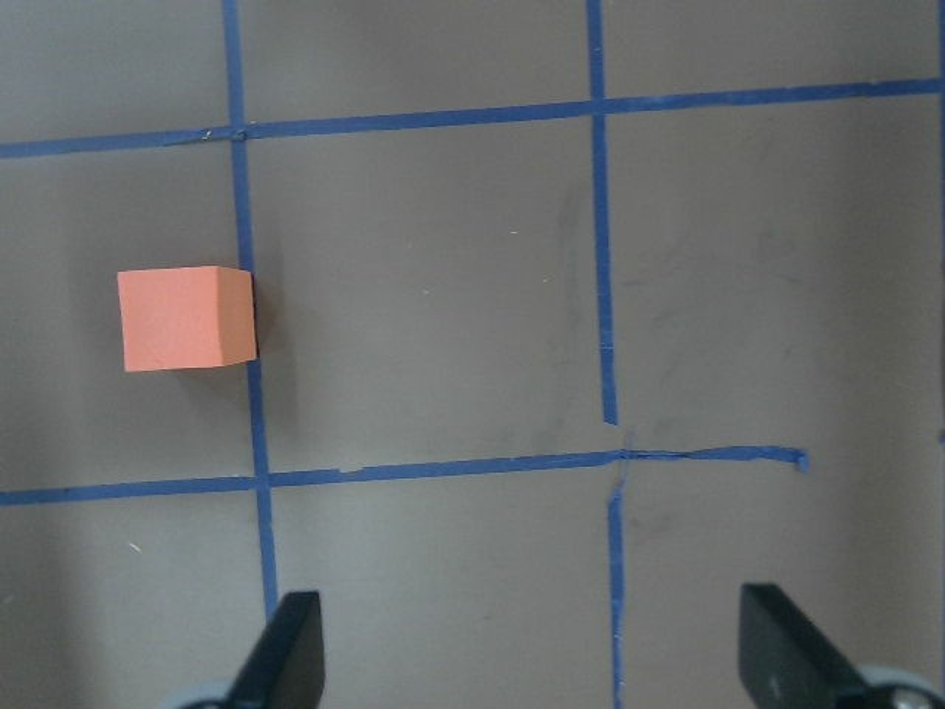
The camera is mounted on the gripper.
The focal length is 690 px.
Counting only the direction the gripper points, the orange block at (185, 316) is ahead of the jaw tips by ten inches.
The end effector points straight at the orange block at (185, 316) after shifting seven inches to the left and two inches up.
